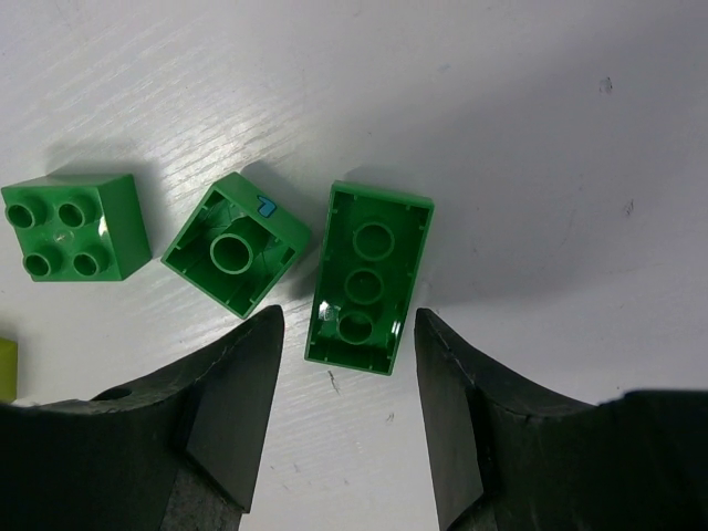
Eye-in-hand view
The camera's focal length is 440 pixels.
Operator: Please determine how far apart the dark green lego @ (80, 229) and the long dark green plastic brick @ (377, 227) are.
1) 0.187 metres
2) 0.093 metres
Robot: 2) 0.093 metres
